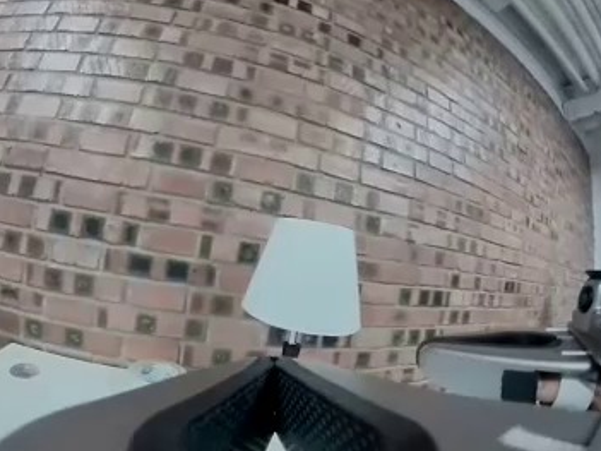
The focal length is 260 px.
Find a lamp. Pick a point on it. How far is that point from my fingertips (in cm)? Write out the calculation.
Where the fingertips would meet: pixel (286, 349), depth: about 11.0 cm
Lamp: pixel (302, 290), depth: about 37.1 cm
Forward = object depth - fingertip depth = 37.1 - 11.0 = 26.1 cm
Right of the fingertips: about 4.1 cm
Down from the fingertips: about 3.5 cm
Straight-line distance = sqrt(forward^2 + right^2 + down^2) = sqrt(26.1^2 + 4.1^2 + 3.5^2) = 26.7 cm
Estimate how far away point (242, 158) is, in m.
0.550
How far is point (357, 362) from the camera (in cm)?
60.6
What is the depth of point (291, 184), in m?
0.578
